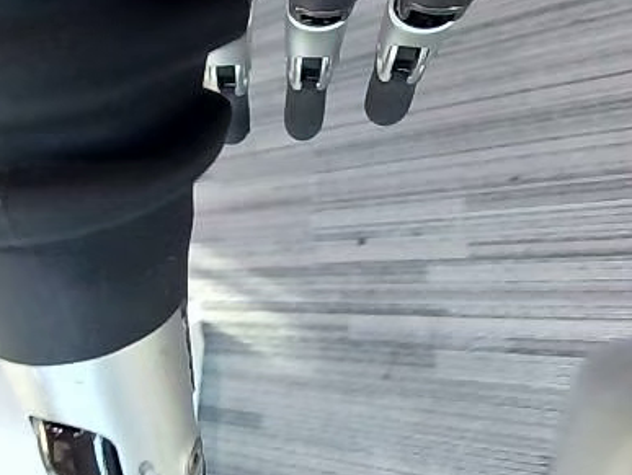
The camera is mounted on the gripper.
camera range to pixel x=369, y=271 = 659 millimetres.
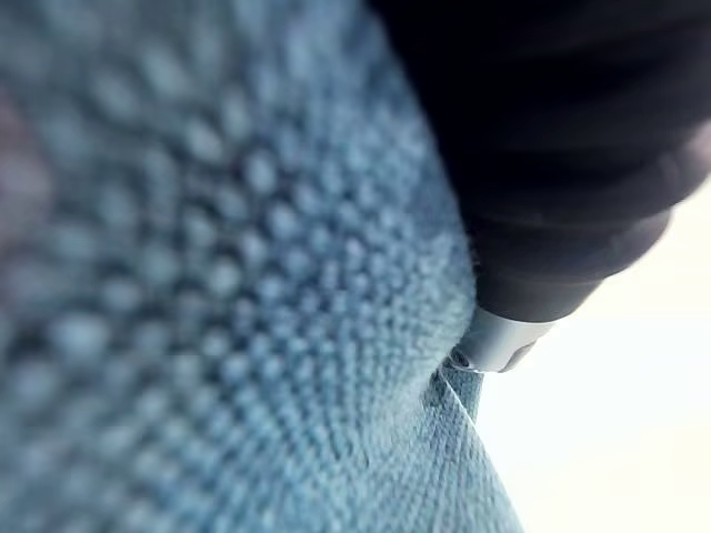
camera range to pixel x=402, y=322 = 61 millimetres.
